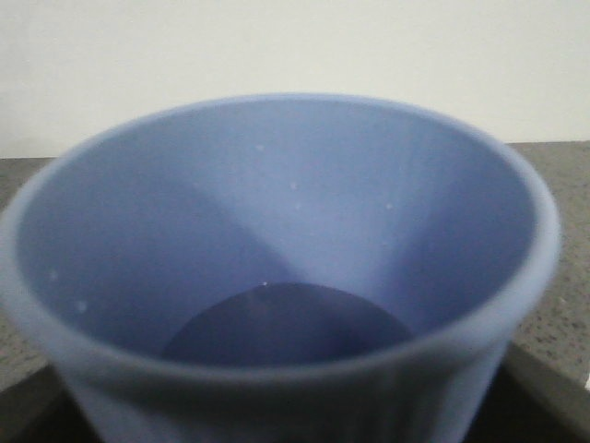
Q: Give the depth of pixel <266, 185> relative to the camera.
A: 10.4 centimetres
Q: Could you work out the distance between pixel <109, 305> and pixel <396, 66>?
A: 29.6 centimetres
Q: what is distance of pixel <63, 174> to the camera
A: 8.0 centimetres
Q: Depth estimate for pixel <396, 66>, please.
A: 33.1 centimetres
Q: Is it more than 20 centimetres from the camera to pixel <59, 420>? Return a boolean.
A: False
